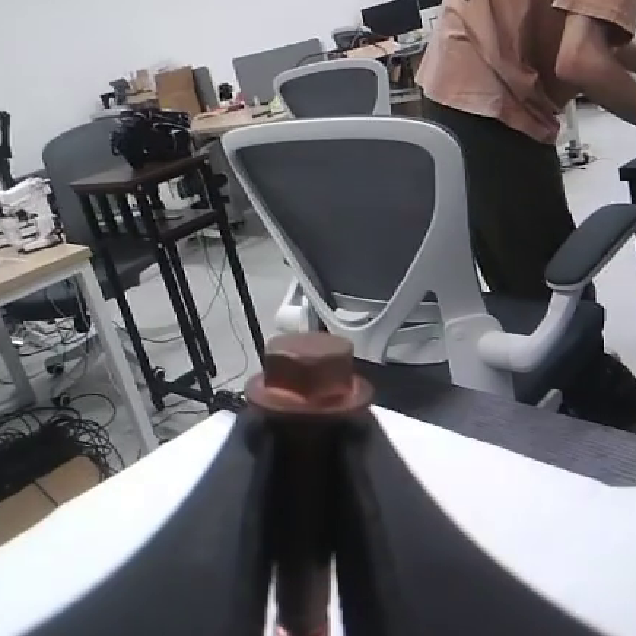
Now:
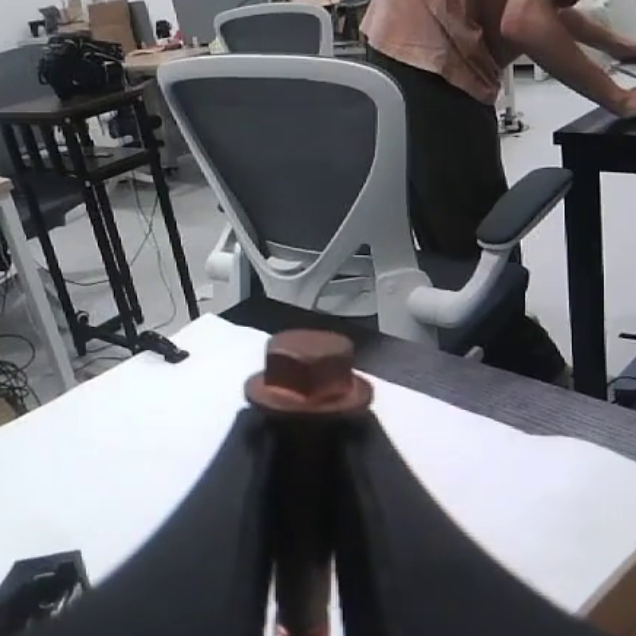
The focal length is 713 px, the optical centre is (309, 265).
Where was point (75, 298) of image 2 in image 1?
[151, 354]
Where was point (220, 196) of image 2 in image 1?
[286, 252]
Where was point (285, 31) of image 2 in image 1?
[342, 87]
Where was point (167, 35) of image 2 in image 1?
[229, 97]
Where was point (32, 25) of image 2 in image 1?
[104, 97]
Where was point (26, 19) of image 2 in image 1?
[98, 94]
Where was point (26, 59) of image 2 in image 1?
[100, 131]
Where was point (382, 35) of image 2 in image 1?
[437, 85]
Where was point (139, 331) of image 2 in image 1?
[213, 387]
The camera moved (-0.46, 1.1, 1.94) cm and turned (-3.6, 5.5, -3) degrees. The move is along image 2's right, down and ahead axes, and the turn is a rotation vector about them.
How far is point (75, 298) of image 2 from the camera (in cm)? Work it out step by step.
Same point in image 1: (151, 354)
Lens distortion: small
Corrected for the turn = (151, 354) rotated by (3.6, -5.5, 3) degrees = (75, 300)
Disparity in y = 300 - 298 = 2 px, too small to triangulate
Depth ≈ 269.9 cm
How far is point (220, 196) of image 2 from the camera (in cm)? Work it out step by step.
Same point in image 1: (286, 252)
Lens distortion: small
Corrected for the turn = (286, 252) rotated by (3.6, -5.5, 3) degrees = (219, 204)
Disparity in y = 204 - 196 = 8 px, too small to triangulate
Depth ≈ 131.2 cm
